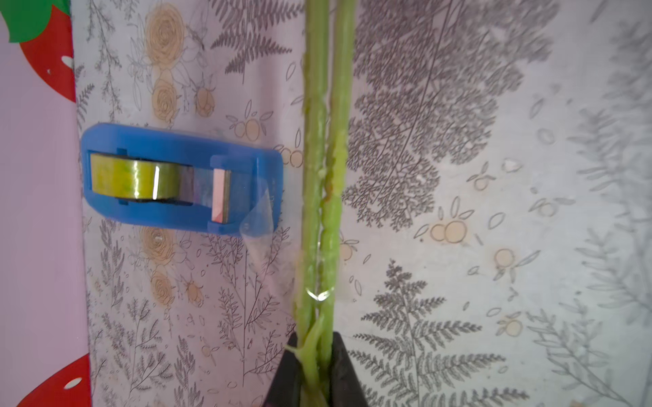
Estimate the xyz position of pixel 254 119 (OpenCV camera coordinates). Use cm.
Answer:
(-4.0, -5.4, 14.3)

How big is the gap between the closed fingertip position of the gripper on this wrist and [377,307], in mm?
49

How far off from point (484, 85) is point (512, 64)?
1.2cm

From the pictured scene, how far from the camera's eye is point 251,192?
0.120 metres

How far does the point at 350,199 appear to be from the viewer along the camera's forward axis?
0.420ft

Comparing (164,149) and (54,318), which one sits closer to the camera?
(164,149)

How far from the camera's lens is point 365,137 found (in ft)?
0.397

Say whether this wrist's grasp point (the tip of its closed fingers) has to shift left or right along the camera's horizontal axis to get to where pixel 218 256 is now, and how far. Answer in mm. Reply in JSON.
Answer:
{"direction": "left", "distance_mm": 74}

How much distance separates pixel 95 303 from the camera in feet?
0.778

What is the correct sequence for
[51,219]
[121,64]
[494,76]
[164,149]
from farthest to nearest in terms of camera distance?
[51,219], [121,64], [164,149], [494,76]

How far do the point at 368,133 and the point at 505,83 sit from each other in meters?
0.060

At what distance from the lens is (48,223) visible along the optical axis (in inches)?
8.39

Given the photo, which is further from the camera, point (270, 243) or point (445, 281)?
point (270, 243)

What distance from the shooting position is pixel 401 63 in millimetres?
111

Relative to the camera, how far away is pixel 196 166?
0.397 ft

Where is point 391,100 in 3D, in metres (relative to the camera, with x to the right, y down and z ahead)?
(0.037, -0.052, 0.114)

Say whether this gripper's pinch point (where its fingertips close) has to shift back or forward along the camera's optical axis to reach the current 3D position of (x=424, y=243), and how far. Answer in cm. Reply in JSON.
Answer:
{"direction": "forward", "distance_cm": 2.3}

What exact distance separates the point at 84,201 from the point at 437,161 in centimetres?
31.0

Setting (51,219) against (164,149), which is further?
(51,219)

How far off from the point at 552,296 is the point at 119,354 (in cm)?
35.2

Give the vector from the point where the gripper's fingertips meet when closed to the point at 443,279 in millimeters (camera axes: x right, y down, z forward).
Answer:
(64, -18, 22)

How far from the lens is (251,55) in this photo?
0.138 m

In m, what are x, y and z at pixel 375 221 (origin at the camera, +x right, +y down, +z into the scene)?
(0.031, 0.006, 0.125)

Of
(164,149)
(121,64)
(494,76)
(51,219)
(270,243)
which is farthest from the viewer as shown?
(51,219)

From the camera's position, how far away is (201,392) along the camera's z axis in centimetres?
19.5

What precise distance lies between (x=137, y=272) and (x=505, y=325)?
272mm

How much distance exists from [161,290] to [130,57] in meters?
0.176
